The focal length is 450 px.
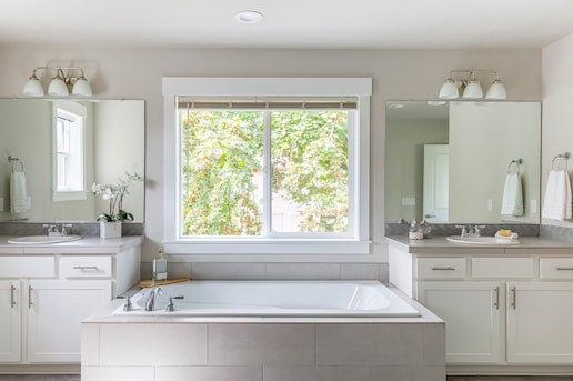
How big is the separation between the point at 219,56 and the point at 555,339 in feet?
10.0

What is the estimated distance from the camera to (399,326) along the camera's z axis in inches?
95.9

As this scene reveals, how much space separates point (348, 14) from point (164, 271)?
2.17 m

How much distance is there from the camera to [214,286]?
3.23 metres

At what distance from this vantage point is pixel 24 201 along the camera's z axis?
3.34 metres

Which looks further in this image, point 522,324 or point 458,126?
point 458,126

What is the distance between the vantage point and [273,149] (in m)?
3.54

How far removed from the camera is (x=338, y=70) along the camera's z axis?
348 cm

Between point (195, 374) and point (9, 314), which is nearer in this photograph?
point (195, 374)

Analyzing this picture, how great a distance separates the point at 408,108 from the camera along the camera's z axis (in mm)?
3505

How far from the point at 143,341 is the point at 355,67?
244 centimetres

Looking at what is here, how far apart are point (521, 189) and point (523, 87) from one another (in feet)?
2.57

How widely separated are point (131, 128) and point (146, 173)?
14.3 inches

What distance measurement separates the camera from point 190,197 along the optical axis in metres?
3.50

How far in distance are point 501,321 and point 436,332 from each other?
33.0 inches

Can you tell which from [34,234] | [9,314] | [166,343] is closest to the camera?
[166,343]

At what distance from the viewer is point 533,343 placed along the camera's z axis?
3.02 metres

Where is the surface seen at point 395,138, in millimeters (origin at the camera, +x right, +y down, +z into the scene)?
(838, -400, 3508)

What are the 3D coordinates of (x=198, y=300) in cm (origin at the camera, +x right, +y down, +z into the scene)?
(-63, 79, 319)

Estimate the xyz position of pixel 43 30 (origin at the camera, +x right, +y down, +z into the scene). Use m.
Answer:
(-1.66, -1.09, 3.03)

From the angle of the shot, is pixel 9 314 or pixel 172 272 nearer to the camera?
pixel 9 314

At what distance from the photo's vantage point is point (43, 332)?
2876 mm

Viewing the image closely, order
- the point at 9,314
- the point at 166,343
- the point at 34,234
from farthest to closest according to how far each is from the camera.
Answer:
the point at 34,234 > the point at 9,314 > the point at 166,343
